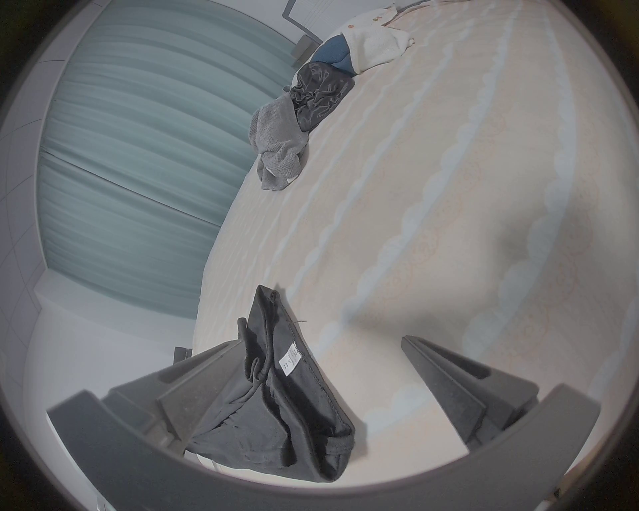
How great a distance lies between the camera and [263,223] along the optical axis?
0.357 metres

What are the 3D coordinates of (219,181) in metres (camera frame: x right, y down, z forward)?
(-0.837, -0.625, 1.264)

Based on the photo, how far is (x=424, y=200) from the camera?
109 millimetres

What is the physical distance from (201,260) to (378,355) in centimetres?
200.1

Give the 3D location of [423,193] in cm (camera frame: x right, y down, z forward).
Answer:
(7.7, -4.6, 11.1)

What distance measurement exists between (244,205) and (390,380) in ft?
2.366

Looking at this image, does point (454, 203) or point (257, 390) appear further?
point (257, 390)

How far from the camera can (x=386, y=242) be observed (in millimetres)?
125

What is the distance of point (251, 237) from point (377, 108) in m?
0.360

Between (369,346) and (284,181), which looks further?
(284,181)

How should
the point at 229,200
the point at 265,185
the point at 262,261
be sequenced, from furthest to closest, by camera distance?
the point at 229,200 → the point at 265,185 → the point at 262,261

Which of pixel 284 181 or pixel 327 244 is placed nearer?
pixel 327 244

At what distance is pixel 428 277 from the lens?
9.4 centimetres

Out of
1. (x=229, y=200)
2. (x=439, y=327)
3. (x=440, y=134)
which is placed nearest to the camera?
(x=439, y=327)

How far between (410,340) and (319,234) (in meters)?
0.140

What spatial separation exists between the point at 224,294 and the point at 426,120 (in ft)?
1.791

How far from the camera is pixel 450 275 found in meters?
0.084

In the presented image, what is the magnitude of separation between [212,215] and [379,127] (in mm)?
1635

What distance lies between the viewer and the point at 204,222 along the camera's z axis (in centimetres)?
141.5

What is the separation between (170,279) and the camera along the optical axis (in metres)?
1.595

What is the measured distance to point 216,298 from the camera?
52.2 centimetres

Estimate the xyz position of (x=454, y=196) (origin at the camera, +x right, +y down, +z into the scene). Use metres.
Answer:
(0.089, -0.039, 0.092)

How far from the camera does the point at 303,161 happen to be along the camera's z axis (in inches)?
12.06
